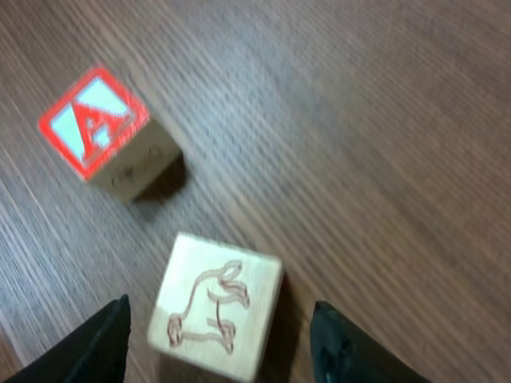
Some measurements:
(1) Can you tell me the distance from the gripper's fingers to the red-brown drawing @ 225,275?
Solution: The red-brown drawing @ 225,275 is 15 mm away.
